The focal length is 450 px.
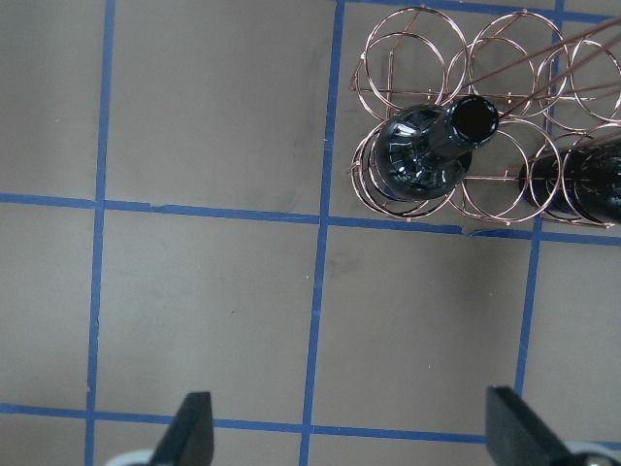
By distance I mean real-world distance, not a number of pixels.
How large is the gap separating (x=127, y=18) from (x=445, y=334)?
1.597 feet

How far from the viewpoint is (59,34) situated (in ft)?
1.55

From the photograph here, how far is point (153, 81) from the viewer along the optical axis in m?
0.48

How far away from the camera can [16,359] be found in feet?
1.64

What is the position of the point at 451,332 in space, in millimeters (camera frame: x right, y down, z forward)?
(153, 116, 506)

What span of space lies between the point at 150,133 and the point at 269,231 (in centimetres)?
16.5

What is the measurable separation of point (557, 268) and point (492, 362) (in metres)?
0.13

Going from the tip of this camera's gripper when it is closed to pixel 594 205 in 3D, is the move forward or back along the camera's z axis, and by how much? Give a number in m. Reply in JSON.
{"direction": "forward", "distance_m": 0.199}

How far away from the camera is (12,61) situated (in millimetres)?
474

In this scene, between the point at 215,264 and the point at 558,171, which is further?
the point at 215,264

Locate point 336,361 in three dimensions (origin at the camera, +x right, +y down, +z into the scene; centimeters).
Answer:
(2.3, 14.9, 50.6)

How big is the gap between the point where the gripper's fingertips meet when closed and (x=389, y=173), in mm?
206

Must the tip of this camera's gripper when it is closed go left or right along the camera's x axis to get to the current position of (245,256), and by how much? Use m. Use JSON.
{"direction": "left", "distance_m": 0.089}

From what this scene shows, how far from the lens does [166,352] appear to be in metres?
0.50

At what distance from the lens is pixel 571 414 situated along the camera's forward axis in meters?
0.52

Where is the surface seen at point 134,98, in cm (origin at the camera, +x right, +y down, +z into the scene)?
(-19.4, -14.1, 48.0)

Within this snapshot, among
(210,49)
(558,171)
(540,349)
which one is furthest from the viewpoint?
(540,349)

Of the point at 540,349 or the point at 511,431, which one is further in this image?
the point at 540,349

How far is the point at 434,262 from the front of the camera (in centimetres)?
49.9

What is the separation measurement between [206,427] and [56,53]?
0.48 m

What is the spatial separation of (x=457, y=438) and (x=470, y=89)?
15.45 inches

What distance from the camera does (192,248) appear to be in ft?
1.62

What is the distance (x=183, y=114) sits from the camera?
1.580 ft

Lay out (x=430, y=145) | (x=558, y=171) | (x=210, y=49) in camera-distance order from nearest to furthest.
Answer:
1. (x=430, y=145)
2. (x=558, y=171)
3. (x=210, y=49)

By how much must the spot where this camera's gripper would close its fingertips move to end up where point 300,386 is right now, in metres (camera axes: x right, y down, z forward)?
(-0.029, 0.118, 0.348)

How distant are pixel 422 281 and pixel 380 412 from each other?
158 mm
